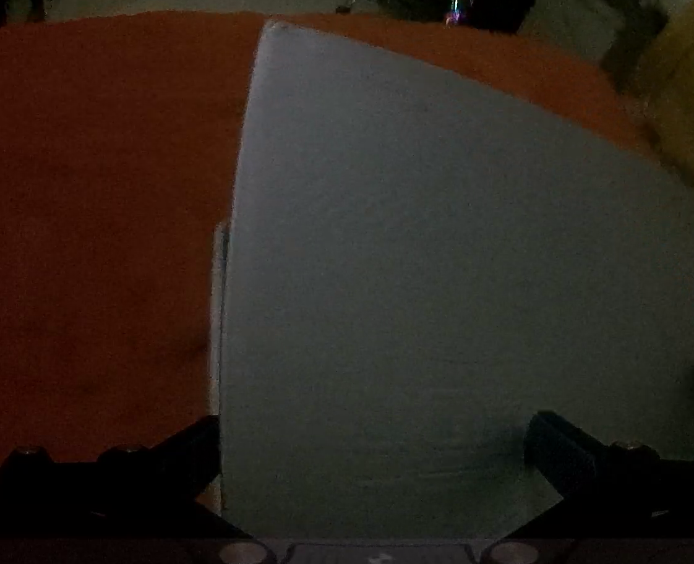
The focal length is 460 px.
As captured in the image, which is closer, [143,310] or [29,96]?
[143,310]

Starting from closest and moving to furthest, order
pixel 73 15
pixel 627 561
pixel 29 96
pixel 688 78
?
pixel 627 561, pixel 29 96, pixel 688 78, pixel 73 15

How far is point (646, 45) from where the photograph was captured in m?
0.84

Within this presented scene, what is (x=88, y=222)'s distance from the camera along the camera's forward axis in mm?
381

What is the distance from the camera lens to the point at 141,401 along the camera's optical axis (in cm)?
30.3

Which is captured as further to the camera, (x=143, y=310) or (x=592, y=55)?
(x=592, y=55)

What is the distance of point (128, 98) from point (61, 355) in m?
0.34

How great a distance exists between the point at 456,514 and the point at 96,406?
27.4cm

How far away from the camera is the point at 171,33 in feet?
1.96

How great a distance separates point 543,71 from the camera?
77.2cm

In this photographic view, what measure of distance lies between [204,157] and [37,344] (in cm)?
25.0

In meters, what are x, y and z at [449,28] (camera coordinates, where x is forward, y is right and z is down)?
(0.782, 0.190, -0.491)

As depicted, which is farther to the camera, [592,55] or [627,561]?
[592,55]

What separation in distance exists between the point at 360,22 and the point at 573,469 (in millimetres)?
794

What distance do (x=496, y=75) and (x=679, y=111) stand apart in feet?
1.57

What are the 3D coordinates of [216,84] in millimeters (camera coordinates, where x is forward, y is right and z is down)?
(535, -167, -251)

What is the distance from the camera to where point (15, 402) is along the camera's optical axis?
0.28m

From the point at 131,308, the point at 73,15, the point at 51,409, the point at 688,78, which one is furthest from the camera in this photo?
the point at 73,15

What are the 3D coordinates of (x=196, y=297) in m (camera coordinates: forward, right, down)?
(0.360, -0.122, 0.012)

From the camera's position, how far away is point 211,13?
651 millimetres

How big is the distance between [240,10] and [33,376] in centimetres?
184.9

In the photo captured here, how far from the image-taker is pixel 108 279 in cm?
35.3

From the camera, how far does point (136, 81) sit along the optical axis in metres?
0.51
